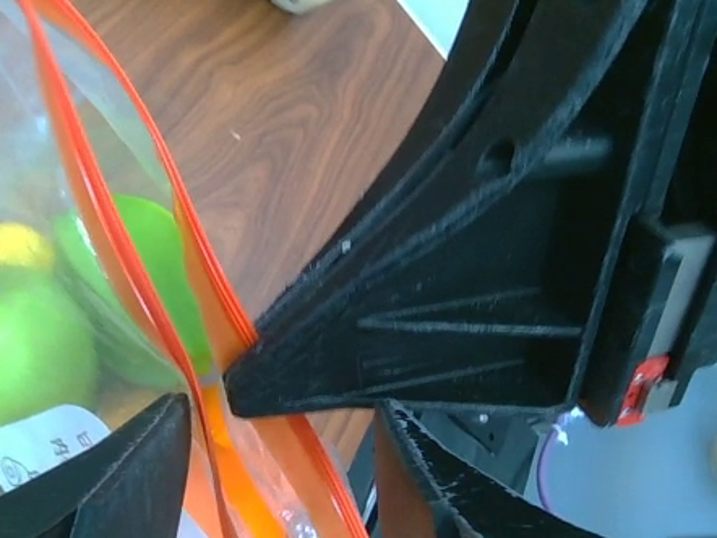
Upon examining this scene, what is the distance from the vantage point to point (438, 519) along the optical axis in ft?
0.27

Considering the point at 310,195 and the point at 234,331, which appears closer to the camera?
the point at 234,331

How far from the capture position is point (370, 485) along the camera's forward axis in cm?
44.2

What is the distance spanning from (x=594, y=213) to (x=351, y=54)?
479 mm

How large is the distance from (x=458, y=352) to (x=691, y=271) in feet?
0.17

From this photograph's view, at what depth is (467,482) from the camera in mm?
98

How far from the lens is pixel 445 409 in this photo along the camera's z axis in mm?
152

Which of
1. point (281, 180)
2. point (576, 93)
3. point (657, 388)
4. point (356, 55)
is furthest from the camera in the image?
point (356, 55)

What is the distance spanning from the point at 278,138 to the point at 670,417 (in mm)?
553

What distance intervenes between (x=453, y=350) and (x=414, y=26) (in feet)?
1.87

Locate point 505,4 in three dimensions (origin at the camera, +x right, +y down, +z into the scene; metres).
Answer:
(0.029, -0.053, 0.130)

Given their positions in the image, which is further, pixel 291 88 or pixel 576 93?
pixel 291 88

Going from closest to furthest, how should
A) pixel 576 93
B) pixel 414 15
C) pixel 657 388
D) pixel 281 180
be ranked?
pixel 576 93, pixel 657 388, pixel 281 180, pixel 414 15

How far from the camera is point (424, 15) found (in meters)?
0.70

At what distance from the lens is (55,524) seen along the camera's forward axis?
0.07 m

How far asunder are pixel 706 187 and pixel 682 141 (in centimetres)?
1.1

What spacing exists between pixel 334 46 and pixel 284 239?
203mm

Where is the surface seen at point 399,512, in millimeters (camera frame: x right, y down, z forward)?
(6, 38, 96)

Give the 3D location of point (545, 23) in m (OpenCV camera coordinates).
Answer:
(0.034, -0.044, 0.118)

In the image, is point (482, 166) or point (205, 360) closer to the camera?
point (482, 166)

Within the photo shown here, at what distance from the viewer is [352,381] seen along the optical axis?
0.15m

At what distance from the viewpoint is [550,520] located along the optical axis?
0.280 ft

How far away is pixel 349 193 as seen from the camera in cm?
51.7
